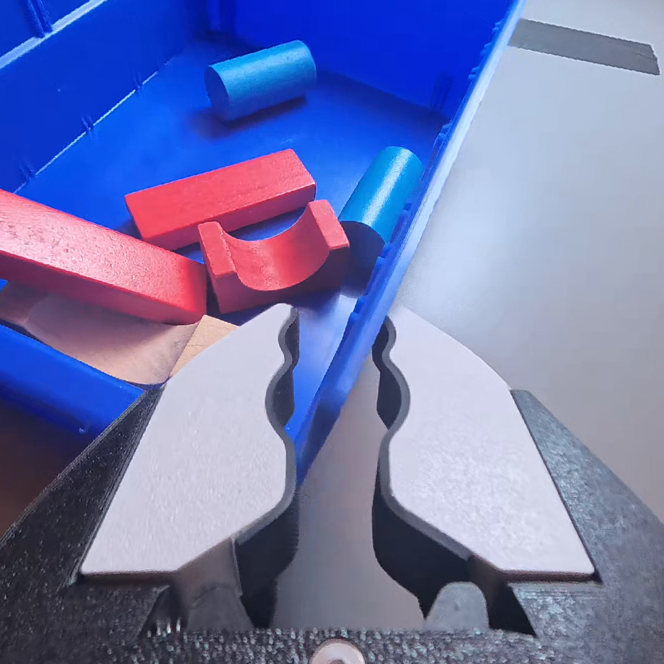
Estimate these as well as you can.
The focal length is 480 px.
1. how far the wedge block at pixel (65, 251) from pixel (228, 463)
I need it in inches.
It's about 5.1 inches.
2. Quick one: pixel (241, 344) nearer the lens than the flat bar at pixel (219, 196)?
Yes
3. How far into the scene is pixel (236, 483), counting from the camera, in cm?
About 7.5 centimetres from the camera.
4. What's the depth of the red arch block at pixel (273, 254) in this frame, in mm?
About 213 millimetres from the camera.
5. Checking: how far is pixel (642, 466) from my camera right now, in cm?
About 20.8 centimetres.
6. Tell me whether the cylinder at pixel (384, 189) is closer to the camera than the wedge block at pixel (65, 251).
No
